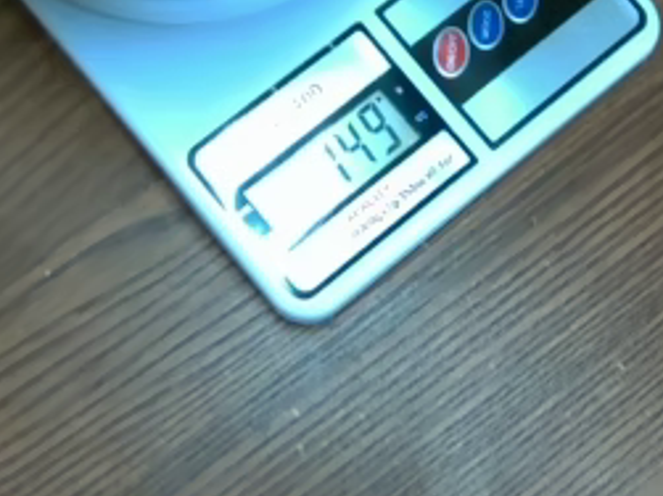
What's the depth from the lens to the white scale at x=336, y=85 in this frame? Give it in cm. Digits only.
25.7
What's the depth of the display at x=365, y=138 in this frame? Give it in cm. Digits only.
25.5
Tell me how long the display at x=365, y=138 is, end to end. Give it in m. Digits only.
0.051
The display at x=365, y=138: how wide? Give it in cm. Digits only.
2.0
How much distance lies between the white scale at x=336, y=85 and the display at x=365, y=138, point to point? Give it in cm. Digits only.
1.8
